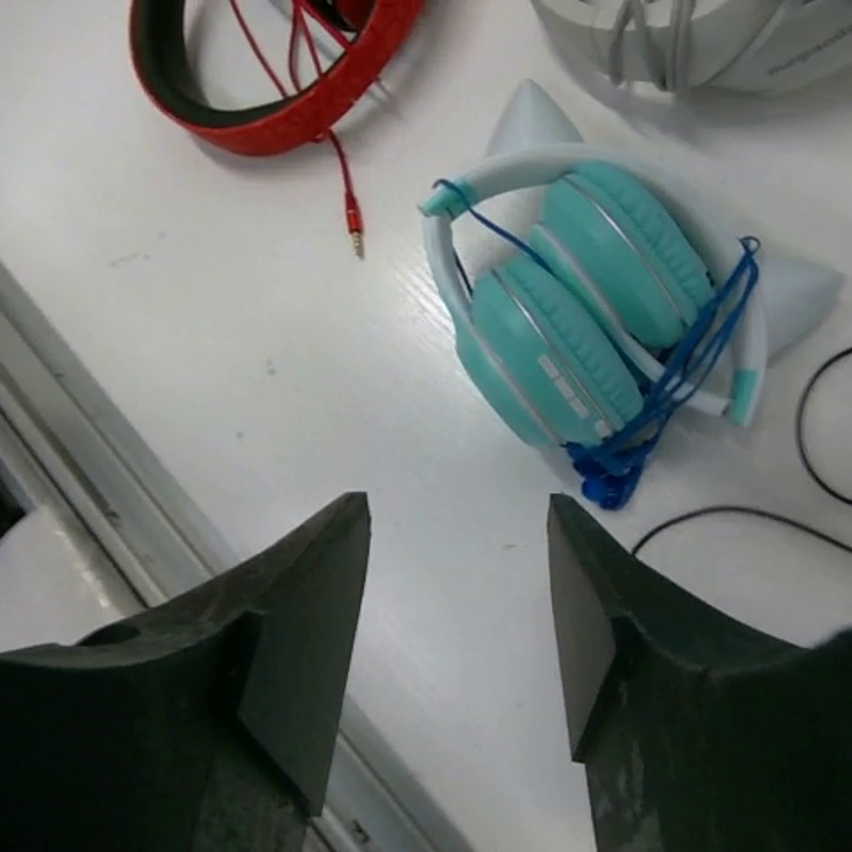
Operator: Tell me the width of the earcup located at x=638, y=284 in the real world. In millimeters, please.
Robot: 45
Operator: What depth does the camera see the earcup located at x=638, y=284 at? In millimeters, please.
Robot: 270
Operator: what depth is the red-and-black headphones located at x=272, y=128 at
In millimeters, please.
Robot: 371
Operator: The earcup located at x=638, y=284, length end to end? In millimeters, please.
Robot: 80
